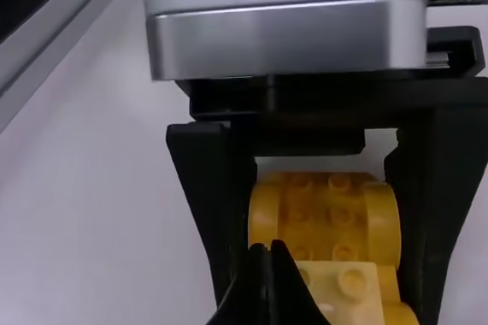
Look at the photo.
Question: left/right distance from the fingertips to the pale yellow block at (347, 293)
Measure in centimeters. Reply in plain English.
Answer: The lateral move that lines the hand up with the pale yellow block at (347, 293) is 2.2 cm right.

